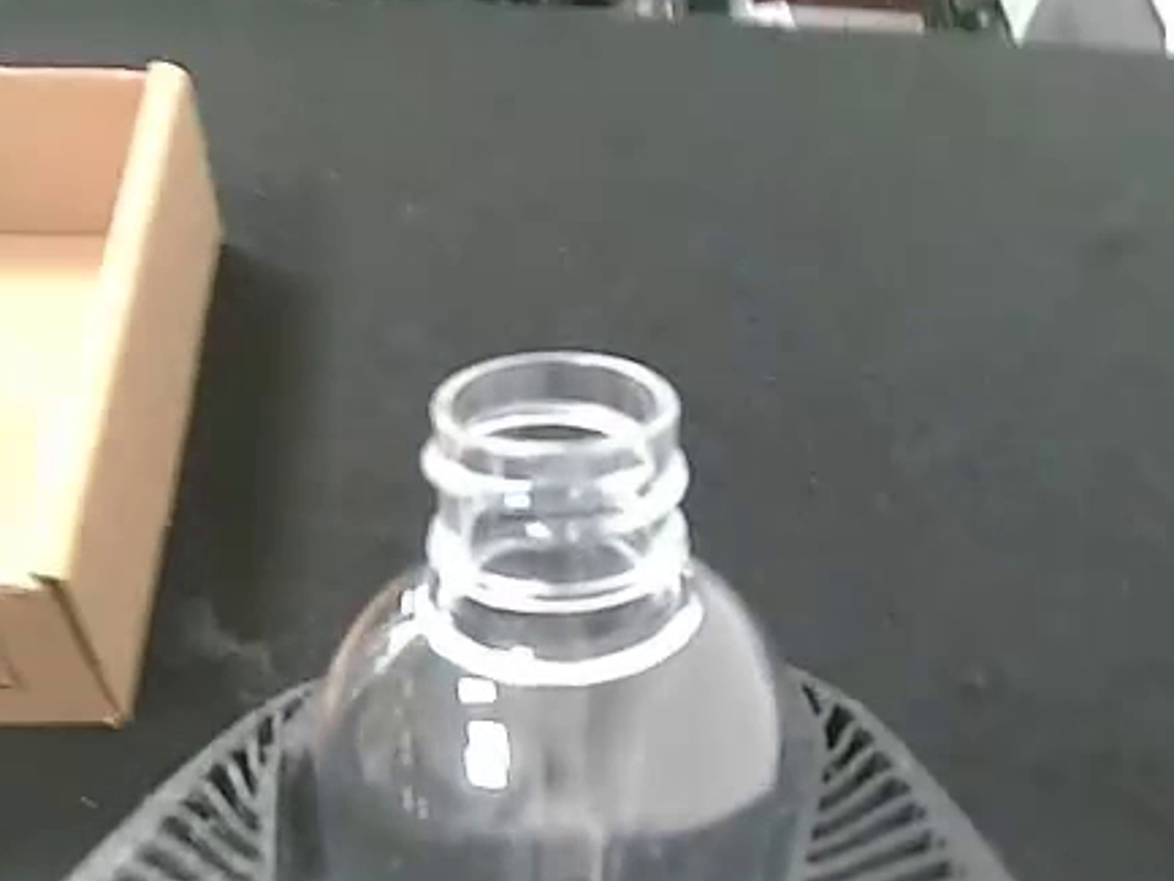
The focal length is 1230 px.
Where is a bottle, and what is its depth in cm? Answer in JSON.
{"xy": [562, 757], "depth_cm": 10.0}
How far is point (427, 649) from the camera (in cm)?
10.4
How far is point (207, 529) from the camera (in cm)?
27.3
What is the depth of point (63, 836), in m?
0.235
